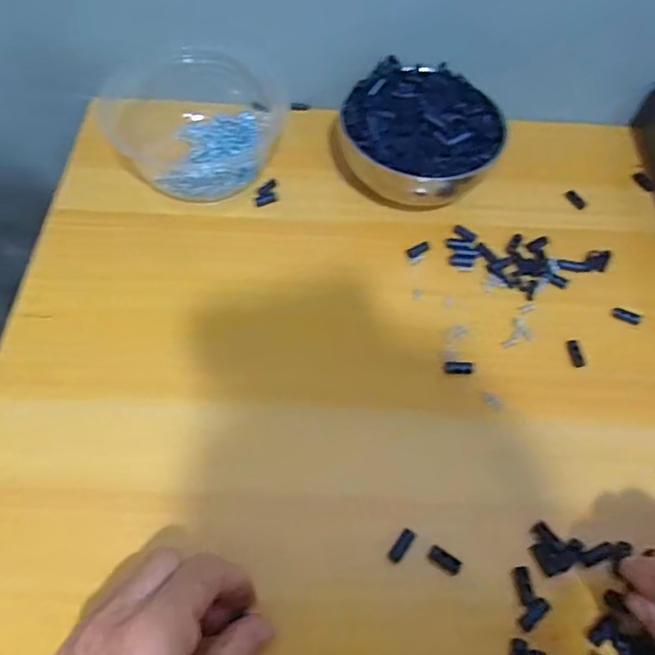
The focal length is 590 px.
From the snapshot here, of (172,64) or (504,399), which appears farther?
(172,64)

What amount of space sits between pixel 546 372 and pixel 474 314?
2.43 inches

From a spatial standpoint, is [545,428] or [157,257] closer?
[545,428]

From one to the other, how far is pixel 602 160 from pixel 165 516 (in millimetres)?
439

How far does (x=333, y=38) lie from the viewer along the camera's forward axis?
27.22 inches

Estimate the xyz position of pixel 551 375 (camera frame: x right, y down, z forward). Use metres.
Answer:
(0.150, 0.032, 0.390)

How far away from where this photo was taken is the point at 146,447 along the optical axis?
0.348m

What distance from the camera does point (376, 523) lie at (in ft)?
1.082

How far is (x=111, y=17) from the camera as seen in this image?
660 millimetres

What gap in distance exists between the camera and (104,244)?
417 mm

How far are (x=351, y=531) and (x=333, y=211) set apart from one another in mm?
242

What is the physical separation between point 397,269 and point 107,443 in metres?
0.225

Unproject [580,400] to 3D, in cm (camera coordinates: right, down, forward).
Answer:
(16.5, 4.7, 38.2)

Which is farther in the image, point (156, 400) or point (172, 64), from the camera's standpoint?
point (172, 64)

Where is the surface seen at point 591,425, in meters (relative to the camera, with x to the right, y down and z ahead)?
(0.168, 0.062, 0.373)

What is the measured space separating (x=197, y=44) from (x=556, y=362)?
570 mm

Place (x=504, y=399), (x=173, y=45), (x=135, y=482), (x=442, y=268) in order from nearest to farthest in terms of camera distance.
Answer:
1. (x=135, y=482)
2. (x=504, y=399)
3. (x=442, y=268)
4. (x=173, y=45)

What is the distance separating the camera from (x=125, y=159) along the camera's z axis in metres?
0.460

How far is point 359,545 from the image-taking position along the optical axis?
32.5cm

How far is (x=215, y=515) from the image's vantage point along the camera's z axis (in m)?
0.332

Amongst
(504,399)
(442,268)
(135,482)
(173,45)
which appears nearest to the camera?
(135,482)

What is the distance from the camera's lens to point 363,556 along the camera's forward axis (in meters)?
0.322

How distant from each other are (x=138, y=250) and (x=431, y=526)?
269 mm
